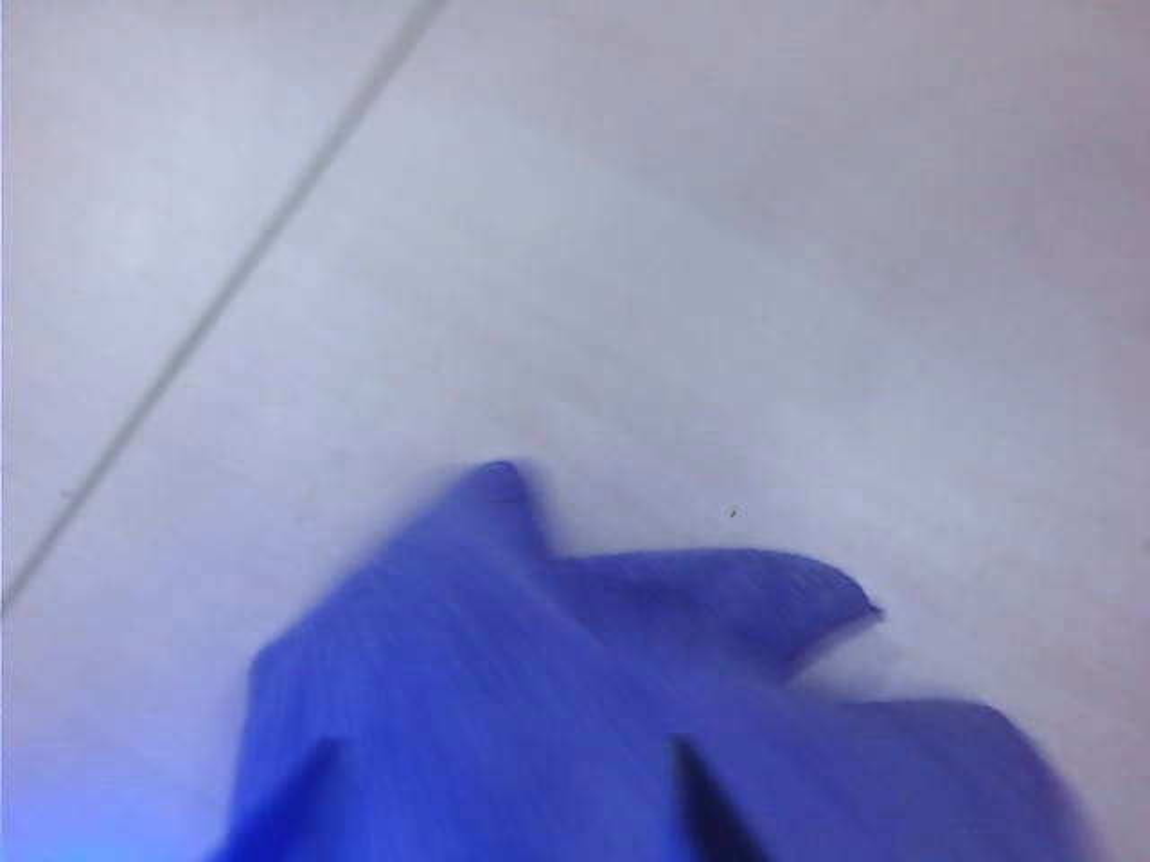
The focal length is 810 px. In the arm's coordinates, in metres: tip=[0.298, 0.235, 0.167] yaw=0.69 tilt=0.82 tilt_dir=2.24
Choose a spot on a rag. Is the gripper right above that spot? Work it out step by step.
Rag: at (593, 721)
Where the gripper would land: (543, 695)
Gap right in the image ~ 0.012 m
Gap up in the image ~ -0.006 m
Image right, in the arm's axes = (cos(yaw), sin(yaw)) = (cos(0.69), sin(0.69)) = (0.771, 0.637)
Image up, in the arm's axes = (-sin(yaw), cos(yaw)) = (-0.637, 0.771)
Move = gap right * image right + gap up * image up = 0.012 * (0.771, 0.637) + (-0.006) * (-0.637, 0.771) = (0.013, 0.003) m
New position = tip + move = (0.298, 0.235) + (0.013, 0.003) = (0.311, 0.238) m
Distance to move = sqrt(0.013**2 + 0.003**2) = 0.013 m
Lined up (within 0.02 m)? 0.013 < 0.02, so yes
